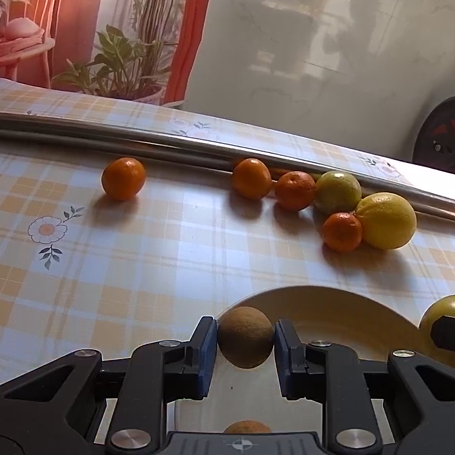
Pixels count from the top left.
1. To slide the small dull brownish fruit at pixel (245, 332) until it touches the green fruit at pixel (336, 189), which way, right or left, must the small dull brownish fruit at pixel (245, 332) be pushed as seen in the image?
right
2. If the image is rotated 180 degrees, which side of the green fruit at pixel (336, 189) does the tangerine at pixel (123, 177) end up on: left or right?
right
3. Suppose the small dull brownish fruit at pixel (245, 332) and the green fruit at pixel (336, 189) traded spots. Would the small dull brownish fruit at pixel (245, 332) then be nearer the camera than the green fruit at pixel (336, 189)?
no
